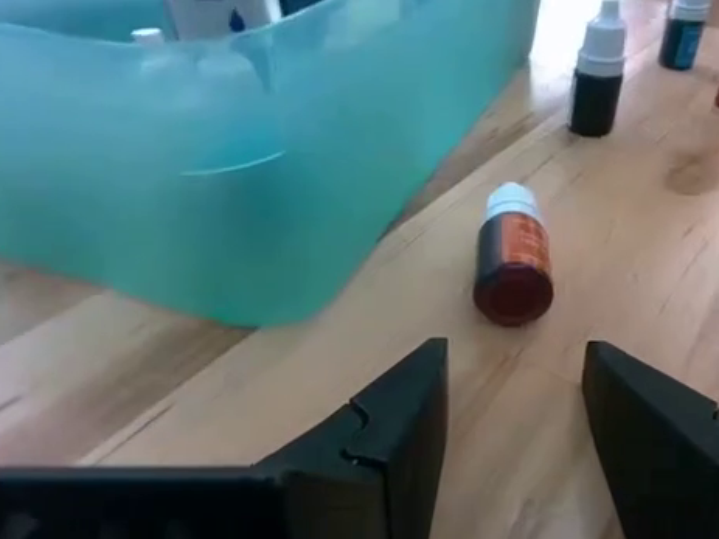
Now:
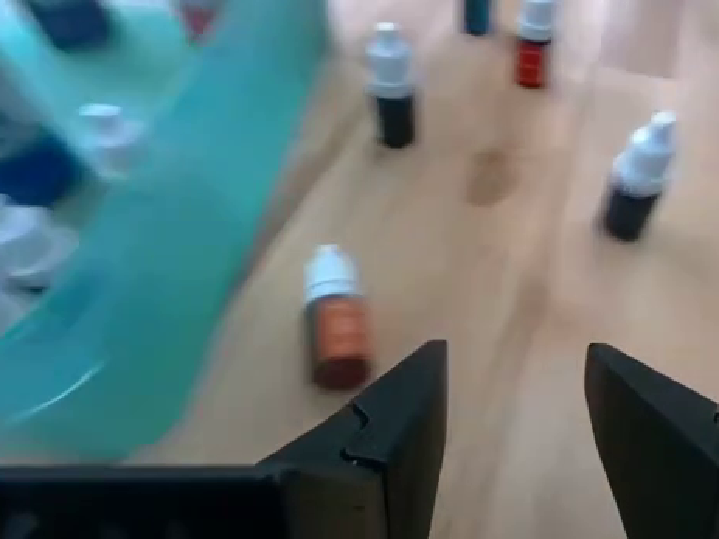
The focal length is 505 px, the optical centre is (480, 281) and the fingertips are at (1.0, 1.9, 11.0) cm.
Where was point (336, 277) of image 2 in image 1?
[521, 199]
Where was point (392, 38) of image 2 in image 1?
[613, 11]
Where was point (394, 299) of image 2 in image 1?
[576, 255]
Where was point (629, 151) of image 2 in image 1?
out of view
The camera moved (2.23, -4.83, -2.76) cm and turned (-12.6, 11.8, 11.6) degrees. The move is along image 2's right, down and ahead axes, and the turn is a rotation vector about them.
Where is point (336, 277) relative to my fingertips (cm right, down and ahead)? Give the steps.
Same point in image 1: (521, 199)
Lens distortion: small
Without the rotation = (521, 199) rotated by (12.6, -11.8, -11.6) degrees = (386, 82)
Disparity in y = 82 - 277 = -195 px
Pixels from centre = 82 - 281 = -199 px
Depth = (focal length × move down - pixels from centre × move ahead) / disparity = (505 × (-4.83) - (-199) × (-2.76)) / (-195) = (-2439.15 - 549.24) / (-195) = -2988.39 / (-195) = 15.3 cm
Right of the camera = (x - centre x) × depth / focal length = (336 - 480) × 15.3 / 505 = -4.4 cm
Down from the camera = (y - centre y) × depth / focal length = (277 - 281) × 15.3 / 505 = -0.1 cm
Offset = (right, down, depth) - fingertips = (-4.4, -0.1, 15.3) - (1.0, 1.9, 11.0) = (-5.4, -2.0, 4.3) cm
Between the fingers? no
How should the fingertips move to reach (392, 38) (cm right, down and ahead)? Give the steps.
Same point in image 1: (613, 11)
Lens distortion: small
Without the rotation = (613, 11) rotated by (12.6, -11.8, -11.6) degrees = (443, -159)
Disparity in y = -159 - 38 = -197 px
Pixels from centre = -159 - 281 = -440 px
Depth = (focal length × move down - pixels from centre × move ahead) / disparity = (505 × (-4.83) - (-440) × (-2.76)) / (-197) = (-2439.15 - 1214.4) / (-197) = -3653.55 / (-197) = 18.5 cm
Right of the camera = (x - centre x) × depth / focal length = (392 - 480) × 18.5 / 505 = -3.2 cm
Down from the camera = (y - centre y) × depth / focal length = (38 - 281) × 18.5 / 505 = -8.9 cm
Offset = (right, down, depth) - fingertips = (-3.2, -8.9, 18.5) - (1.0, 1.9, 11.0) = (-4.2, -10.8, 7.5) cm
Between the fingers? no
